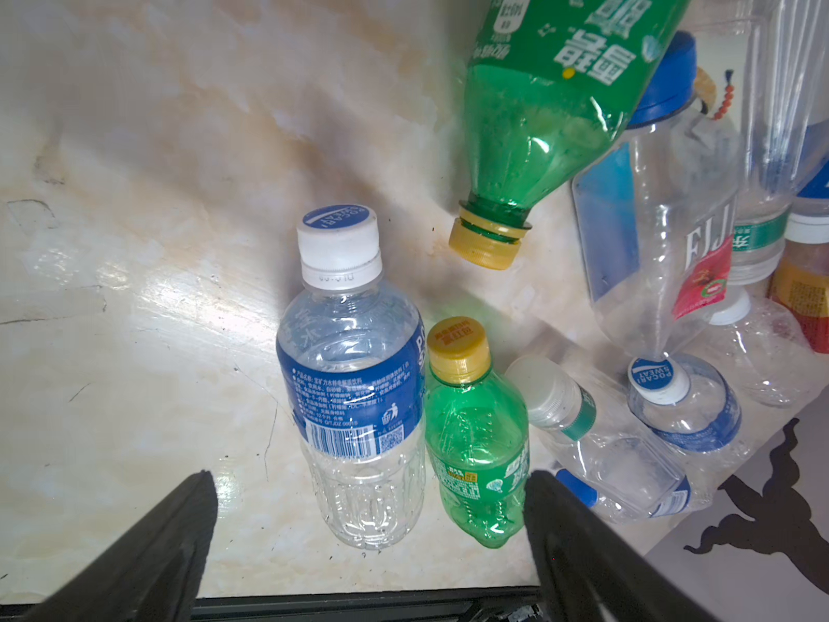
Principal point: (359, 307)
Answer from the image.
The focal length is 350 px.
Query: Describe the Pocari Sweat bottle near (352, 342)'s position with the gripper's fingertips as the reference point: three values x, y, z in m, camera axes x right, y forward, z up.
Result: (-0.005, 0.035, 0.035)
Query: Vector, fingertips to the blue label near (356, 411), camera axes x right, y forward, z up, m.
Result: (-0.003, 0.037, 0.010)
